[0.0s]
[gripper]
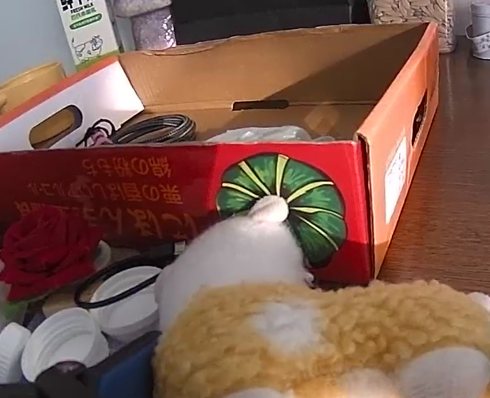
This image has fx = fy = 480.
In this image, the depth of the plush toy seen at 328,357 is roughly 101 mm.
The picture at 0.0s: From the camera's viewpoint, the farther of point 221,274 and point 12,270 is point 12,270.
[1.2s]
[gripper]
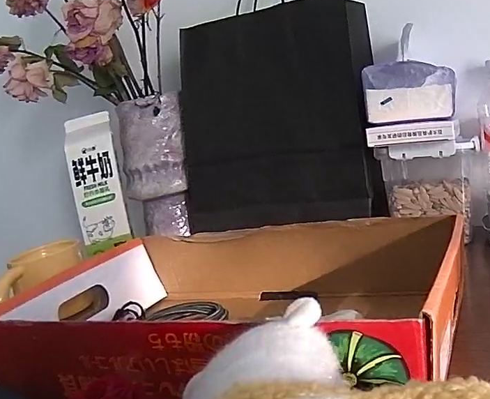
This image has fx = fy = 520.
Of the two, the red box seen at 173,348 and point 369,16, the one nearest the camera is the red box seen at 173,348.
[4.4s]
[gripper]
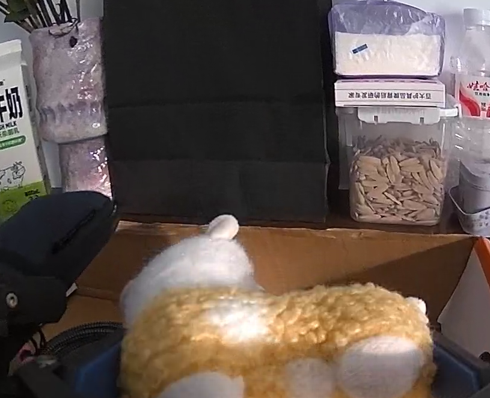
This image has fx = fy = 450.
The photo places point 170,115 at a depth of 484 mm.
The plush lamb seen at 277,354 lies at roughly 105 mm from the camera.
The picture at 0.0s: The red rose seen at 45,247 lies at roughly 216 mm from the camera.
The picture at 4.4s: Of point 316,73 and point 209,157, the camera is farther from point 209,157.
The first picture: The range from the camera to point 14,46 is 1007 mm.
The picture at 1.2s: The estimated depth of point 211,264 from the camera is 515 mm.
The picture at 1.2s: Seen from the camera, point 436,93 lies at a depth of 546 mm.
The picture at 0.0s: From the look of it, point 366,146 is 171 mm from the camera.
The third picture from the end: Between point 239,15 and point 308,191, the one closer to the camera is point 308,191.
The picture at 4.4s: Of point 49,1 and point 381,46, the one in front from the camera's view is point 381,46.
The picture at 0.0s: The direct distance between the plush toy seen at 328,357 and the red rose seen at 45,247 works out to 163 mm.
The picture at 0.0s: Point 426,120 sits 304 mm from the camera.
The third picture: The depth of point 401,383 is 100 mm.
